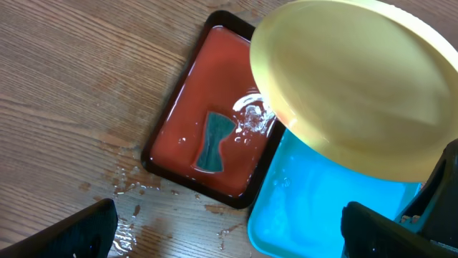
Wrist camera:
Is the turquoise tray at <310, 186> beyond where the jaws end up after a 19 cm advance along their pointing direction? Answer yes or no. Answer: Yes.
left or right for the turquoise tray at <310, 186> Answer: right
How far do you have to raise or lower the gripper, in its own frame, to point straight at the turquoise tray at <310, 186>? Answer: Down: 20.6 cm.
